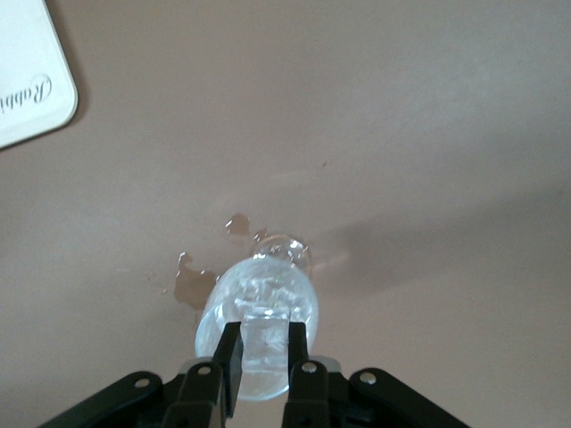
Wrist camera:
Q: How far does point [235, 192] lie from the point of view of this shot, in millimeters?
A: 384 mm
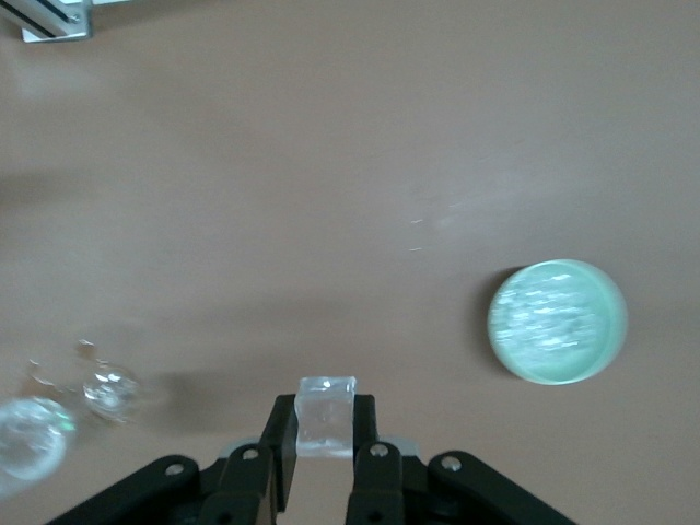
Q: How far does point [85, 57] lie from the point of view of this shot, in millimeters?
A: 528 mm
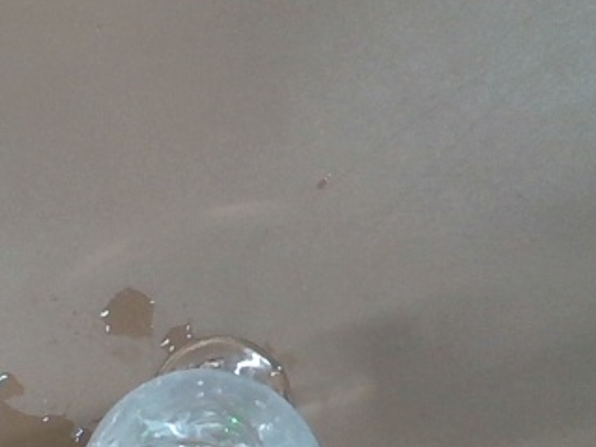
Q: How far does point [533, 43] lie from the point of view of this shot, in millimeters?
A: 375 mm
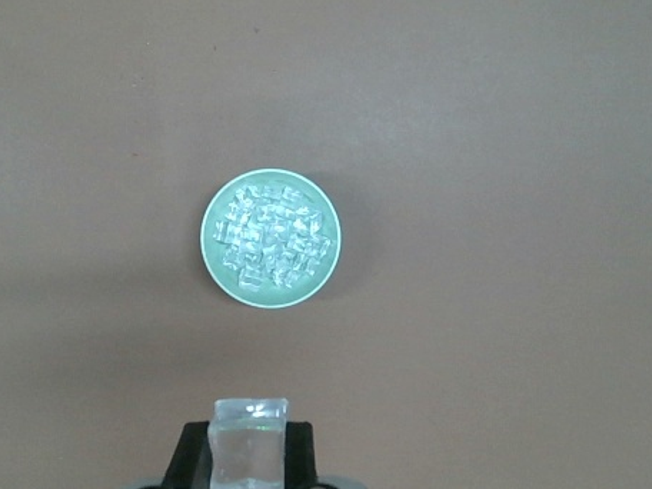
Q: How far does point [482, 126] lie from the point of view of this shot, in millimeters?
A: 582 mm
